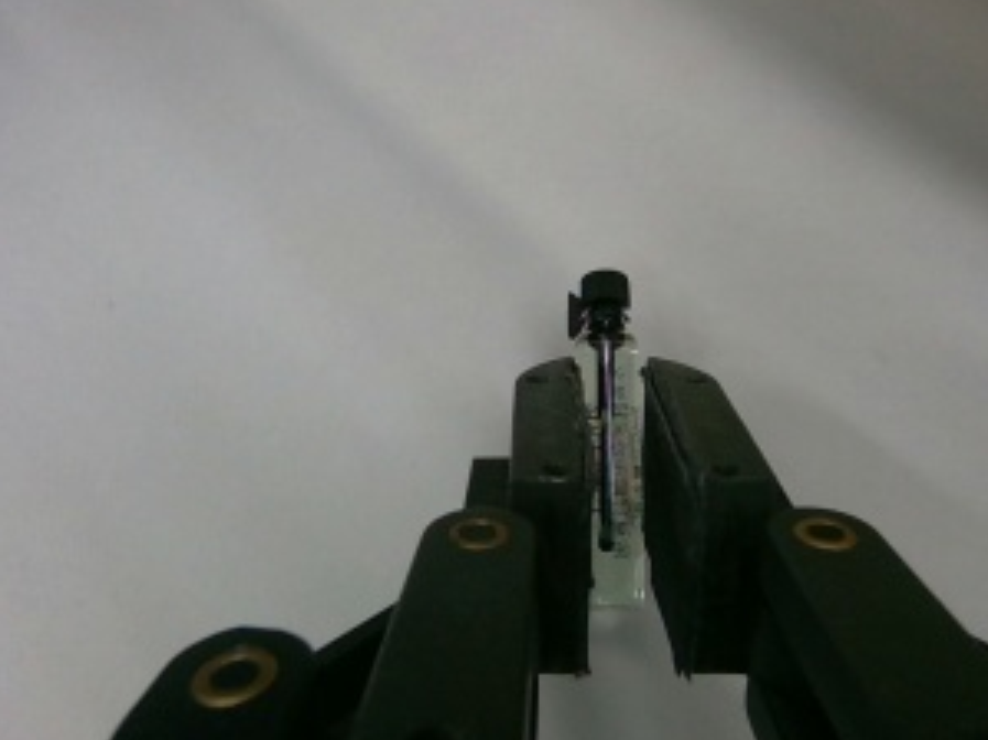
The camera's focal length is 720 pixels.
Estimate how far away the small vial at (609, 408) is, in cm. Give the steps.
Actual size: about 4.3 cm
Edges: (598, 272), (627, 607)
Apparent size = sqrt((627 - 598)^2 + (607 - 272)^2) = 336 px
Depth = focal length * actual size / apparent size = 720 * 4.3 / 336 = 9.2 cm
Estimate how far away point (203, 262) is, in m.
0.143
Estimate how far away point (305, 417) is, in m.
0.130
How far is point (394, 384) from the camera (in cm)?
13.1
